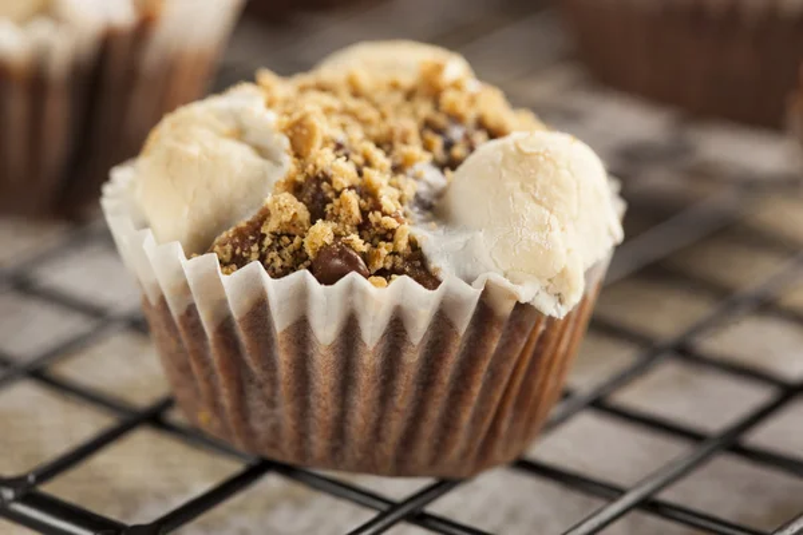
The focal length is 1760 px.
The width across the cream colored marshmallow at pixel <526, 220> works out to 2.4 cm.
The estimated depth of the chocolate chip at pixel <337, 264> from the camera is 22.3 cm.
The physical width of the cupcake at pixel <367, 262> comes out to 6.5 cm.
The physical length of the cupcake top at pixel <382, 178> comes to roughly 6.4 cm.
